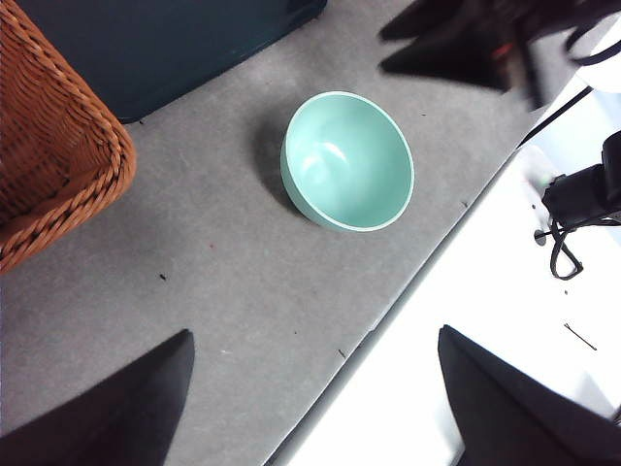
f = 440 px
Which is farther out, the spot at column 27, row 53 or the spot at column 396, row 101? the spot at column 396, row 101
What distance separates the basket located at column 48, row 147 from the camera? Report lengths in meters. roughly 0.301 metres
how about the spot at column 507, row 124, is it farther than 0.2 metres from the camera yes
How much more remote from the camera is the spot at column 343, row 147 than the spot at column 176, row 122? Report lengths in meters. roughly 0.054 metres
Now find how far the bowl located at column 347, row 160 is from the basket located at column 48, row 147. Report lengths in meters. roughly 0.240 metres
